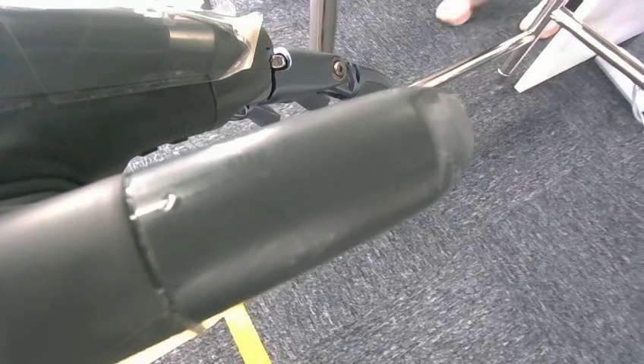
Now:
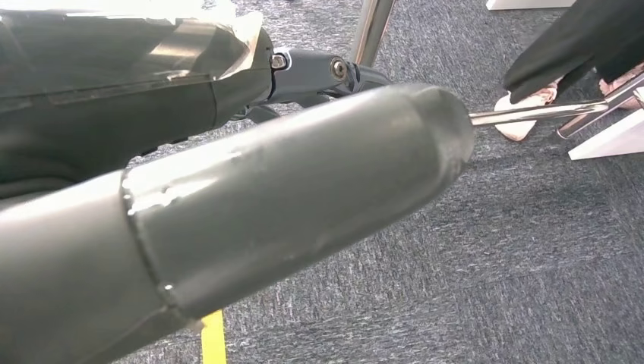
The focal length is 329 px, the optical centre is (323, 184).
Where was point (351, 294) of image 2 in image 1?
[380, 281]
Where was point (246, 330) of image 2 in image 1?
[294, 355]
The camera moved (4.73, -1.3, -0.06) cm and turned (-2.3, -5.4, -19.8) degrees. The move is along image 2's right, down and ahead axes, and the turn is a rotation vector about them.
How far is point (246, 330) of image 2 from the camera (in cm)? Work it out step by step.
In image 1: (294, 355)
Lens distortion: small
With the camera's turn undone = (294, 355) rotated by (2.3, 5.4, 19.8) degrees = (273, 323)
Shift in x = 273 - 246 = 27 px
Pixels from centre = 273 - 323 = -50 px
Depth = (focal length * move right - pixels from centre * move ahead) / shift = (329 * 4.73 - (-50) * (-0.06)) / 27 = (1556.17 - 3) / 27 = 1553.17 / 27 = 57.5 cm
